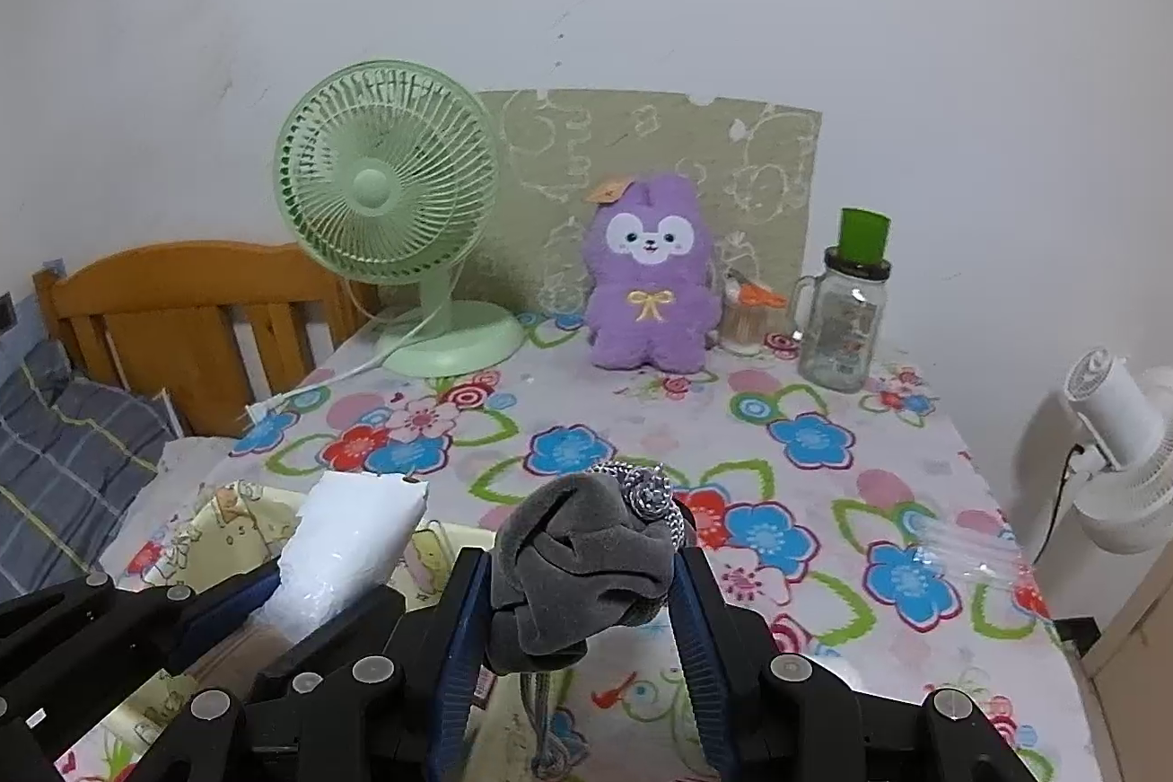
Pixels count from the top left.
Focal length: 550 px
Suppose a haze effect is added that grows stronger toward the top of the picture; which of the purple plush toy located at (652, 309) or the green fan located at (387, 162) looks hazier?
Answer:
the green fan
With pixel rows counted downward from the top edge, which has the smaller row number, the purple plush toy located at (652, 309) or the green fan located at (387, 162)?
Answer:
the green fan
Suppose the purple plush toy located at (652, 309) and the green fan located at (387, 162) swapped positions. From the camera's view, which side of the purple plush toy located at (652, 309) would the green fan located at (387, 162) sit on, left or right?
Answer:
right
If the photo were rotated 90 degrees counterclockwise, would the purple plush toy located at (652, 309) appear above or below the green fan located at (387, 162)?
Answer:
above
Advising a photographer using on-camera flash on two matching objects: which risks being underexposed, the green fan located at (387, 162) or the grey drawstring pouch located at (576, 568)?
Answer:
the green fan
